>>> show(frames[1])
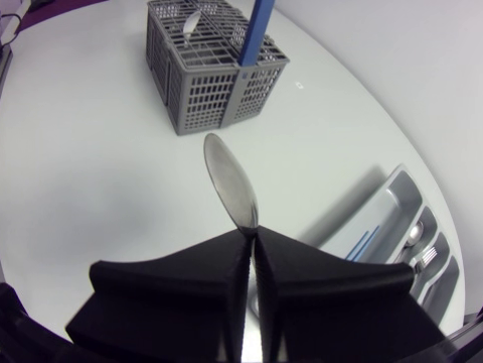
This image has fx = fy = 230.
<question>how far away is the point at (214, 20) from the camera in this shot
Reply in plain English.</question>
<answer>0.273 m or so.</answer>
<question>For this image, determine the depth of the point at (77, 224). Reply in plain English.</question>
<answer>Approximately 0.219 m.</answer>
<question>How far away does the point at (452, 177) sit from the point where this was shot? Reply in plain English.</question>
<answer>The camera is 0.440 m from the point at (452, 177).</answer>
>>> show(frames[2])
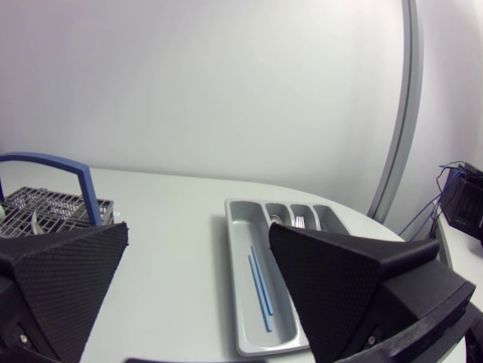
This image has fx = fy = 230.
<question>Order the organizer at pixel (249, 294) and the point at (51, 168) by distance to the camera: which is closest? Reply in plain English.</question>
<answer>The organizer at pixel (249, 294) is nearer.</answer>
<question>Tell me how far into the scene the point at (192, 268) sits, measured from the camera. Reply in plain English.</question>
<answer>Approximately 0.390 m.</answer>
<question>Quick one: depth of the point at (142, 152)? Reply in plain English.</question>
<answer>Somewhere near 0.717 m.</answer>
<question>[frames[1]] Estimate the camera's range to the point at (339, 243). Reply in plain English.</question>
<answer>0.303 m or so.</answer>
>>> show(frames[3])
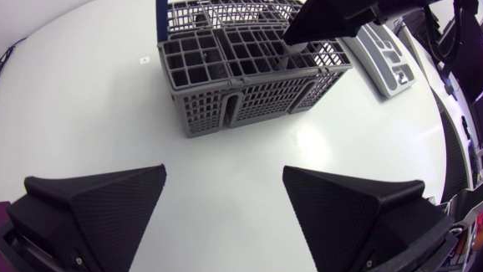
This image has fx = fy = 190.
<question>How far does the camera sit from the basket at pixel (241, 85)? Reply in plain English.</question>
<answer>That's 0.158 m.</answer>
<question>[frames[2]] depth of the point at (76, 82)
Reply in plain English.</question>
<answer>About 0.570 m.</answer>
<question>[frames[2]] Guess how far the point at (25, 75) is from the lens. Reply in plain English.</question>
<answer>Approximately 0.497 m.</answer>
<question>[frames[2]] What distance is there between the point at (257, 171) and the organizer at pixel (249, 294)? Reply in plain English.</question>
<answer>It's about 0.509 m.</answer>
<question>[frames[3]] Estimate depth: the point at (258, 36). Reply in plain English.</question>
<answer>I'd say 0.190 m.</answer>
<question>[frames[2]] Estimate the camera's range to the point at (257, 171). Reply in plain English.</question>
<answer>Its depth is about 0.811 m.</answer>
